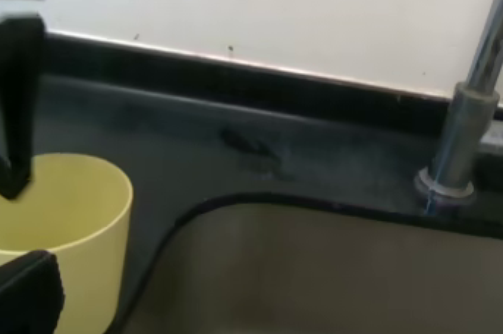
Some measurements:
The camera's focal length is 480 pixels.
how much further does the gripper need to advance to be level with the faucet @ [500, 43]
289 millimeters

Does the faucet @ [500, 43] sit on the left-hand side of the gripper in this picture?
no

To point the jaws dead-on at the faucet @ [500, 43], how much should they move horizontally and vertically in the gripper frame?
156 millimeters right; 47 millimeters down

